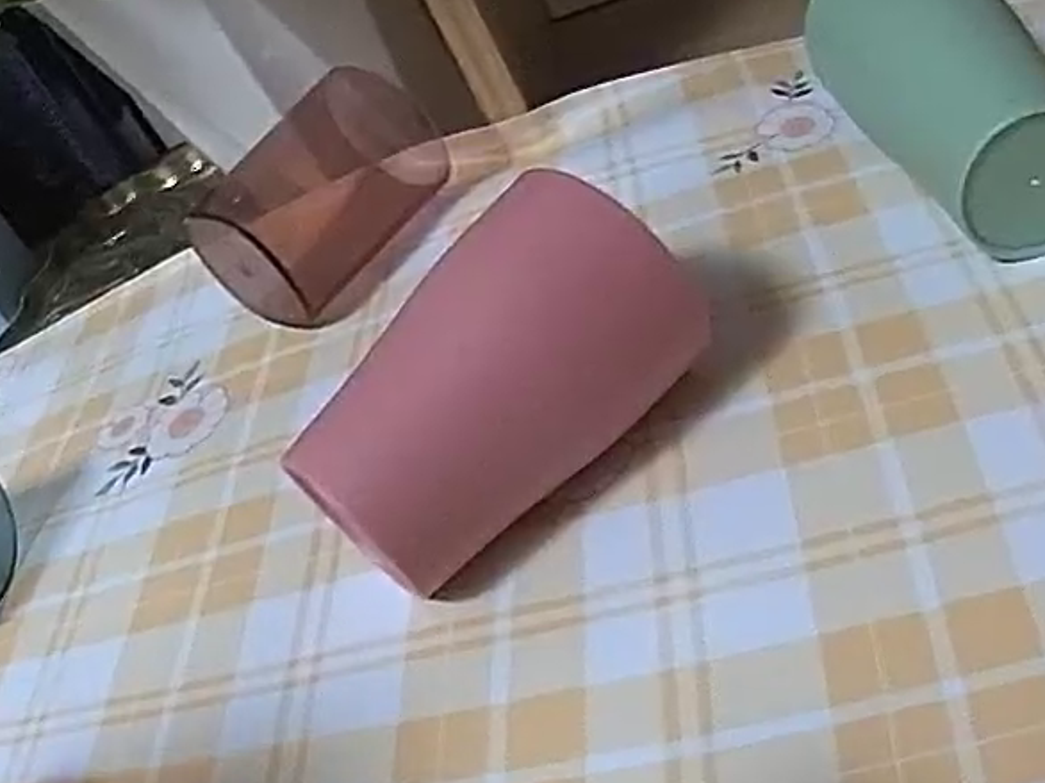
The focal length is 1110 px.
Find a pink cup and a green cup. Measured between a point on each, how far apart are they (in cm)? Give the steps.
Pink cup: at (562, 314), depth ≈ 26.6 cm
Green cup: at (919, 41), depth ≈ 27.5 cm
Difference in the image plane ≈ 14.5 cm
Depth difference = 27.5 − 26.6 = 0.9 cm
Distance = √(difference in the image plane² + depth difference²) = √(14.5² + 0.9²) = 14.5 cm
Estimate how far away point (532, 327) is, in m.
0.267
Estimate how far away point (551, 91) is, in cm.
50.0
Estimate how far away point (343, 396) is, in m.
0.283
